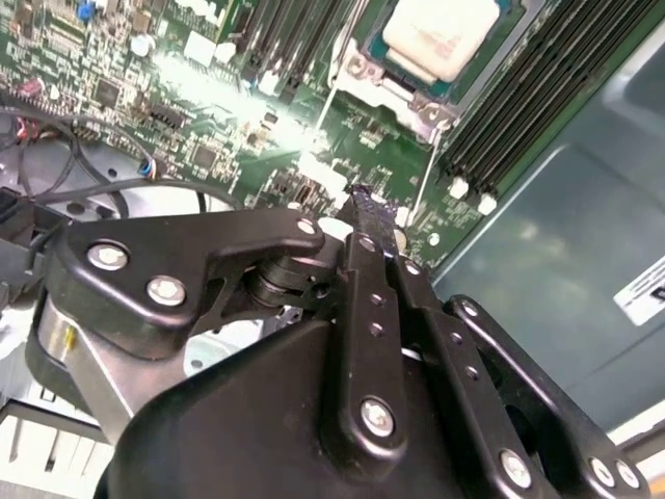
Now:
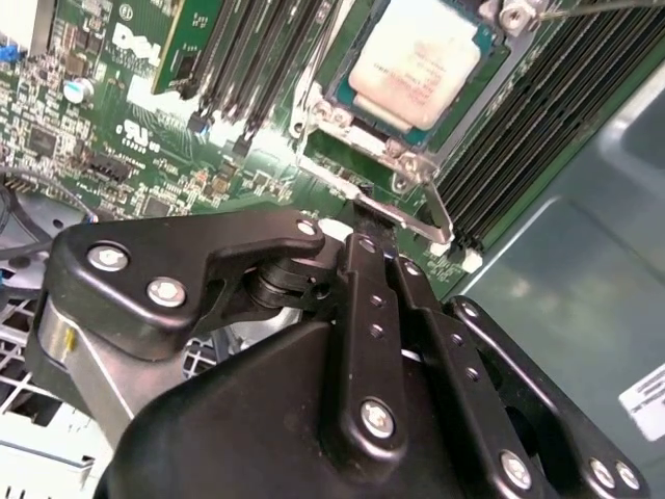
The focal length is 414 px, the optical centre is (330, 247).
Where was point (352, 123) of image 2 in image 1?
[384, 76]
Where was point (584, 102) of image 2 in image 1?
[591, 57]
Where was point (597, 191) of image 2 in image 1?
[601, 136]
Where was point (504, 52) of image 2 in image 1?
[520, 10]
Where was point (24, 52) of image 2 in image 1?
[98, 10]
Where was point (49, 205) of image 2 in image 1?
[106, 154]
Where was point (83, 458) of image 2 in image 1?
hidden
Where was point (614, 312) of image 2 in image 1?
[612, 232]
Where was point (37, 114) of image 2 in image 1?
[104, 68]
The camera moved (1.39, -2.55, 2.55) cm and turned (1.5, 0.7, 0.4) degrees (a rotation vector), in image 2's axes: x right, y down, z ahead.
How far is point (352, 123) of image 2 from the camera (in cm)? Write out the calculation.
In image 1: (384, 76)
Lens distortion: small
Corrected for the turn = (384, 76) rotated by (-1.5, -0.7, -0.4) degrees = (377, 88)
Parallax in y = 88 − 123 = -35 px
Pixels from centre = 88 − 247 = -159 px
Depth = (focal length × move down − pixels from centre × move ahead) / parallax = (414 × (-2.55) − (-159) × 2.55) / (-35) = (-1055.7 − (-405.45)) / (-35) = -650.25 / (-35) = 18.6 cm
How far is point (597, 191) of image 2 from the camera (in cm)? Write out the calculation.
In image 1: (601, 136)
Lens distortion: small
Corrected for the turn = (601, 136) rotated by (-1.5, -0.7, -0.4) degrees = (591, 147)
Parallax in y = 147 − 191 = -44 px
Pixels from centre = 147 − 247 = -100 px
Depth = (focal length × move down − pixels from centre × move ahead) / parallax = (414 × (-2.55) − (-100) × 2.55) / (-44) = (-1055.7 − (-255)) / (-44) = -800.7 / (-44) = 18.2 cm
